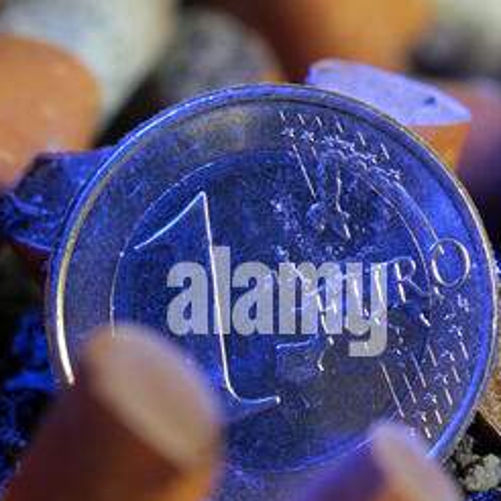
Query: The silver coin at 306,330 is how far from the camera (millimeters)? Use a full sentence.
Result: In camera coordinates, the silver coin at 306,330 has a depth of 75 mm.
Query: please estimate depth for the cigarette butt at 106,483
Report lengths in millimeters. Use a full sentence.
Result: From where the picture was taken, the cigarette butt at 106,483 is about 55 mm away.
